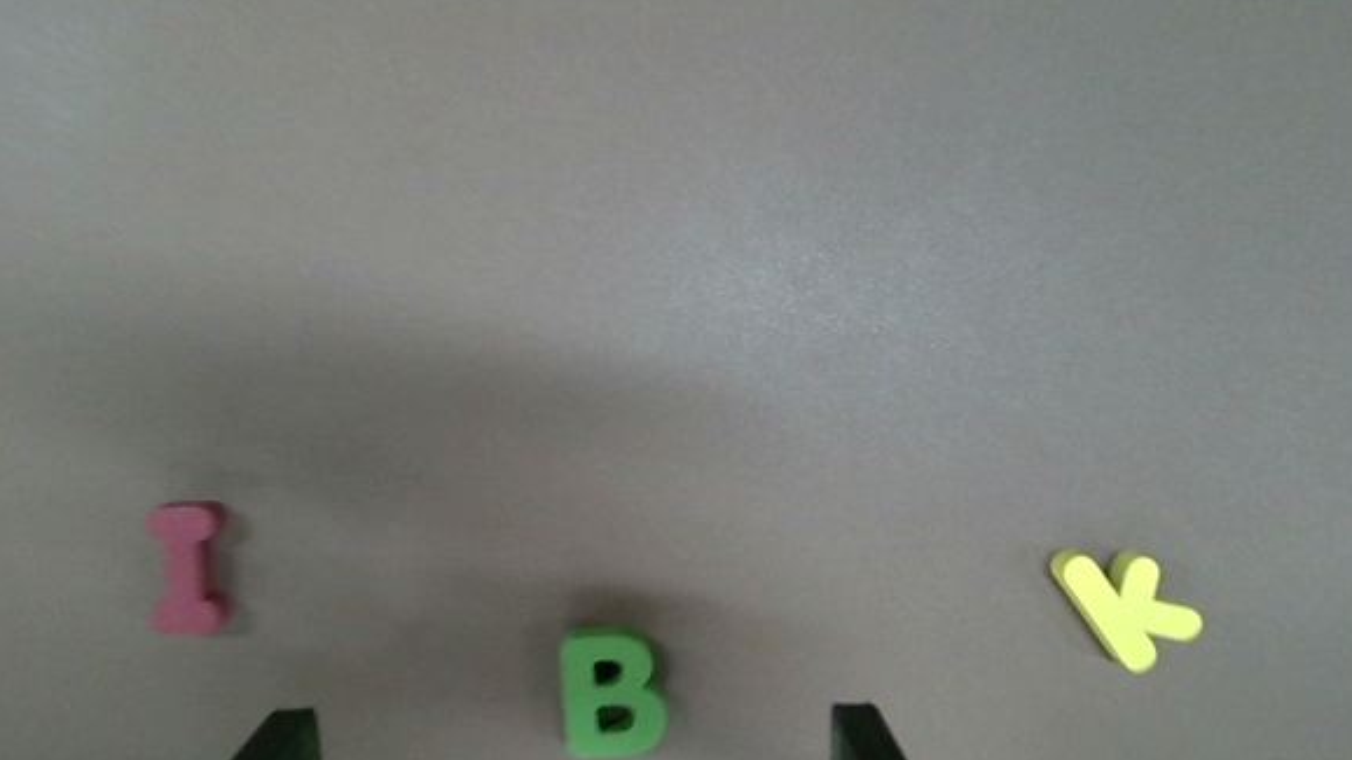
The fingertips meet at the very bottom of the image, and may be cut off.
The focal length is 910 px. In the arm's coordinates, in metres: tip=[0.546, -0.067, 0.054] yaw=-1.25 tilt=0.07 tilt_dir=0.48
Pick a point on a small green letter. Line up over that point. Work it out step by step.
Small green letter: pixel (614, 705)
Spot straight below the gripper: (593, 627)
Offset right in the picture ≈ 0.005 m
Offset up in the picture ≈ -0.020 m
Picture right, in the arm's axes = (cos(yaw), sin(yaw)) = (cos(-1.25), sin(-1.25)) = (0.315, -0.949)
Picture up, in the arm's axes = (-sin(yaw), cos(yaw)) = (0.949, 0.315)
Move = offset right × picture right + offset up × picture up = 0.005 × (0.315, -0.949) + (-0.020) × (0.949, 0.315) = (-0.017, -0.011) m
Goal = tip + move = (0.546, -0.067) + (-0.017, -0.011) = (0.529, -0.078) m
Distance to move = √((-0.017)² + (-0.011)²) = 0.02025 m
Lined up before moving (within 0.02 m)? 0.02025 ≥ 0.02, so no
